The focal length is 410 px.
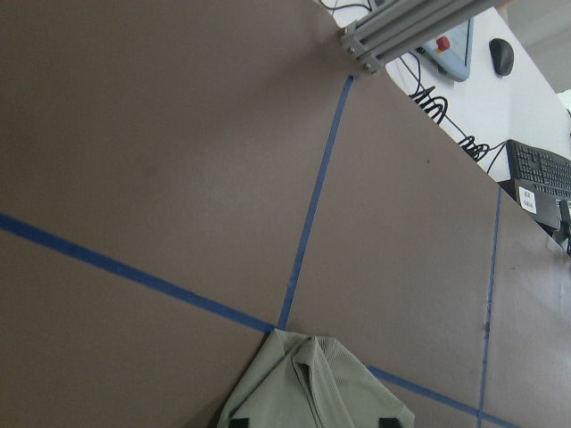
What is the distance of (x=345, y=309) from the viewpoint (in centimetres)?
46.5

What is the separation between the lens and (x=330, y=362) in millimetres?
436

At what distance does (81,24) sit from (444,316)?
55.1cm

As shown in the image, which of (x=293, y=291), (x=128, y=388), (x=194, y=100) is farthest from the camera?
(x=293, y=291)

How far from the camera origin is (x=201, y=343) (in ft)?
1.16

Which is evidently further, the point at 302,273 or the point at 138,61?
the point at 302,273

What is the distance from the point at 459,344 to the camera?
0.60m

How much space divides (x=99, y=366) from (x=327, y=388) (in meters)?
0.23

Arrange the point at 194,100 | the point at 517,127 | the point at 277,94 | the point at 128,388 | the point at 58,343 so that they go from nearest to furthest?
the point at 58,343
the point at 128,388
the point at 194,100
the point at 277,94
the point at 517,127

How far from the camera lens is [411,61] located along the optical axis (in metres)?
0.82

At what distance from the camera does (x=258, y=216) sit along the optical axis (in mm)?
412

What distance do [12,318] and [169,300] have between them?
0.11m

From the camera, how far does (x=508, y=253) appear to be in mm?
744

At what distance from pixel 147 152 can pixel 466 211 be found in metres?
0.52

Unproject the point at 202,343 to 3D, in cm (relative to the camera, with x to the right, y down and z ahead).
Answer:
(-7.1, 10.8, 35.3)

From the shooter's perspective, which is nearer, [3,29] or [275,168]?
[3,29]

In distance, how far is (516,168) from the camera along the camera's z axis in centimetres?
104.0

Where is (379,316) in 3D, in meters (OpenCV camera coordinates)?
(0.112, 0.121, 0.498)

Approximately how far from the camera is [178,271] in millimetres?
350

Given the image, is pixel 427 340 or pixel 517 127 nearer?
pixel 427 340

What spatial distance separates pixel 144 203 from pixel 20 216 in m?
0.09

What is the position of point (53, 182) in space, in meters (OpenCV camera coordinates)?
(-0.171, -0.025, 0.305)

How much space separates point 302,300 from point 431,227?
0.27 m
